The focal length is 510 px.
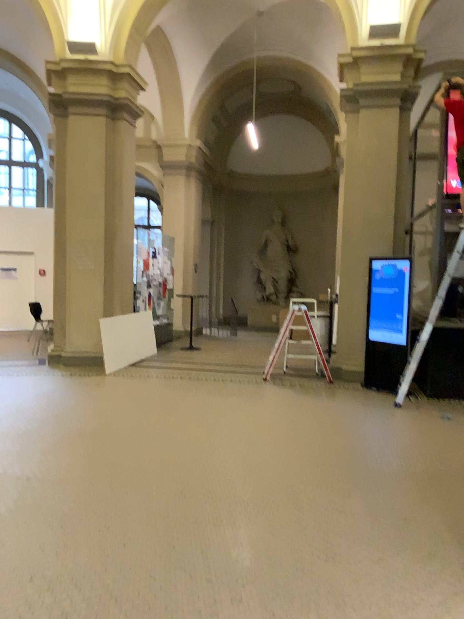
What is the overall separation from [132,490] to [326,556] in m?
1.40

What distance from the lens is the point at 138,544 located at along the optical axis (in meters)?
2.82

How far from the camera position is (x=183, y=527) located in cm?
303

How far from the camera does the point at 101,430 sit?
473 centimetres

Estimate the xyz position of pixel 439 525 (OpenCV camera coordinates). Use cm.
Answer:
(127, 133, 316)

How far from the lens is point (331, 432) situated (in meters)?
4.94

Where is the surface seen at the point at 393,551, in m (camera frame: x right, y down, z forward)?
(0.89, 1.34, 2.83)

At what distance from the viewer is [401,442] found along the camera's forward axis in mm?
4691

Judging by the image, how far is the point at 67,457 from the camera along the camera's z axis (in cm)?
407

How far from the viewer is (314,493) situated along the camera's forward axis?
3.56 m

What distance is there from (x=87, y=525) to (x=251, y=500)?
1053 mm

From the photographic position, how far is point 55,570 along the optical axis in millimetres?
2555

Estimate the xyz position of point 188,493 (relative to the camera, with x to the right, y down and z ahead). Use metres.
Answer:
(-0.30, 1.26, 3.49)

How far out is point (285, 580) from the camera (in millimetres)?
2537
